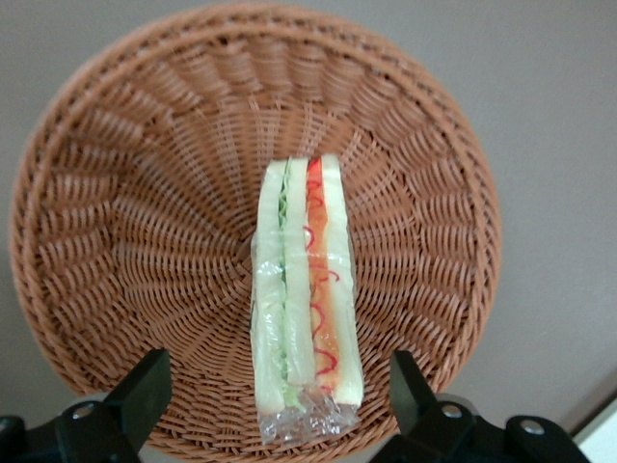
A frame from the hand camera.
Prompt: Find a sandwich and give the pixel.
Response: (304, 304)

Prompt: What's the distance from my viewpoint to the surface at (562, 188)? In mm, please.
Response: 275 millimeters

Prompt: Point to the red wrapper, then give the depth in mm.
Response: red wrapper not visible

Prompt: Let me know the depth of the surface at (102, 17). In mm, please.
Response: 238 millimeters

